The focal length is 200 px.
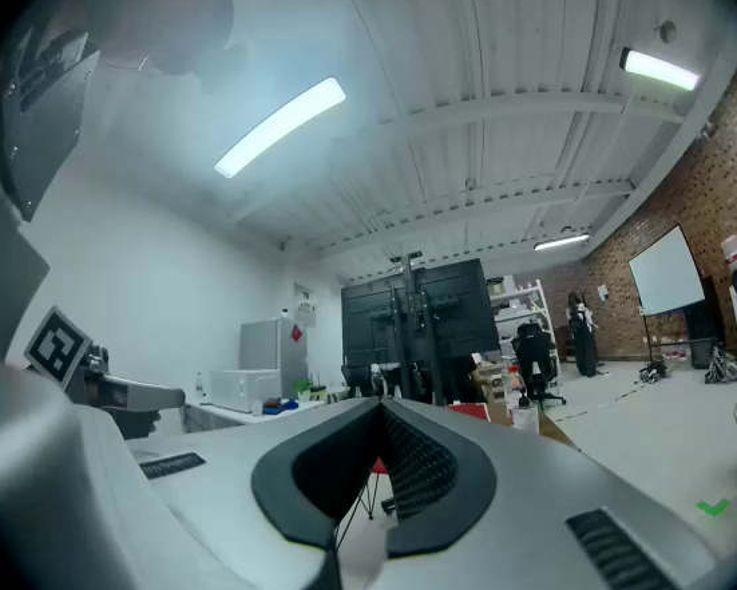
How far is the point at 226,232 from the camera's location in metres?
2.198

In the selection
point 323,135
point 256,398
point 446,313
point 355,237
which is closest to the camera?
point 256,398

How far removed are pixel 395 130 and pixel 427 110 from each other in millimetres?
374

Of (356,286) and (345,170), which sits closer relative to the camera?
(356,286)

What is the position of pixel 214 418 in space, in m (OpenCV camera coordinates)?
(-1.155, 0.906, 1.178)

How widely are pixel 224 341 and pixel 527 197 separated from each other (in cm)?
437.8

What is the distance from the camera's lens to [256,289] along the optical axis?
2.466 meters

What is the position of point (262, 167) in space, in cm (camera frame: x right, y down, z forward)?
(-114.3, -134.7, 183.8)

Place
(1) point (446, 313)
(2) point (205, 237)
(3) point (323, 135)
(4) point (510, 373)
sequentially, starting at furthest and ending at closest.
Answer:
1. (2) point (205, 237)
2. (3) point (323, 135)
3. (1) point (446, 313)
4. (4) point (510, 373)

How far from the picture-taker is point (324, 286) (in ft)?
11.755

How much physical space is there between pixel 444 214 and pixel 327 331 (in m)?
2.659

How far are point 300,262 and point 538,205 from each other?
148.30 inches

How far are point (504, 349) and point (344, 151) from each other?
17.970 ft

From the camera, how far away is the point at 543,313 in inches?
123.91

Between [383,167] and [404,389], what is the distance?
7.304 feet

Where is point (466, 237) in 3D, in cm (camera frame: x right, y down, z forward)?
(184.2, -110.0, 350.5)

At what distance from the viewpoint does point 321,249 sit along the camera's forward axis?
3.568 m

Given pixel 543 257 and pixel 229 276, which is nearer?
pixel 229 276

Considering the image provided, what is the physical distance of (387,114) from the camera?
1455mm

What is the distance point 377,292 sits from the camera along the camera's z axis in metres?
1.726

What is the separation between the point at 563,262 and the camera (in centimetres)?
346.6

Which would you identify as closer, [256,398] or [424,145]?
[256,398]

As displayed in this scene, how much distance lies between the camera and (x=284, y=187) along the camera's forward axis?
6.220 ft
